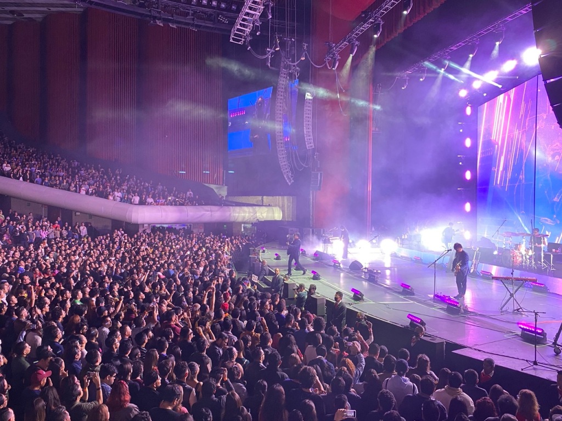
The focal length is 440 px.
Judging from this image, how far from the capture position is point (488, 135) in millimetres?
15094

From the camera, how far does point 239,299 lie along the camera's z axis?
699cm

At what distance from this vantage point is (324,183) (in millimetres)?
19062

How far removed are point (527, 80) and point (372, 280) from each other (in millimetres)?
7751

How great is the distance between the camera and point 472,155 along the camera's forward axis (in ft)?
53.7

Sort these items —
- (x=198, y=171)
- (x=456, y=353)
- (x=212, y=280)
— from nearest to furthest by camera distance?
(x=456, y=353), (x=212, y=280), (x=198, y=171)

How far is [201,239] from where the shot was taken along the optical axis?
53.8 ft

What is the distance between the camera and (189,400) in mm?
3615

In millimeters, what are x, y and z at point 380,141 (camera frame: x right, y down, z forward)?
(4211, -2951, 18562)

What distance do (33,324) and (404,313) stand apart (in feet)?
19.1

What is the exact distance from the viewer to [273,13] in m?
19.0

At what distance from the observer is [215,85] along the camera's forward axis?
23031 millimetres

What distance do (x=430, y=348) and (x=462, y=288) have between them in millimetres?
3403

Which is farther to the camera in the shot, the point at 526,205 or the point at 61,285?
the point at 526,205

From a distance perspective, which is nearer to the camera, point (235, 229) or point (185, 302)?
point (185, 302)

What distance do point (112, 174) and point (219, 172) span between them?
17.8 feet

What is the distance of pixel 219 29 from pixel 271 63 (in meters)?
3.04

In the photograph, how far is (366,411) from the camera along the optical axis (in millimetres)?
3689

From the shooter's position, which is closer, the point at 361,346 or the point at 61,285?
the point at 361,346

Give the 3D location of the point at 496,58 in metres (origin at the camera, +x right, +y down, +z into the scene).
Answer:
(6.11, -4.30, 12.38)

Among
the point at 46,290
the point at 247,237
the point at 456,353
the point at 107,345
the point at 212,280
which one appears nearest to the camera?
the point at 107,345

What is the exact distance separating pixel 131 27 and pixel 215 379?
72.4 feet

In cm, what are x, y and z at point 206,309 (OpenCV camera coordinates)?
(-114, 151, 664)
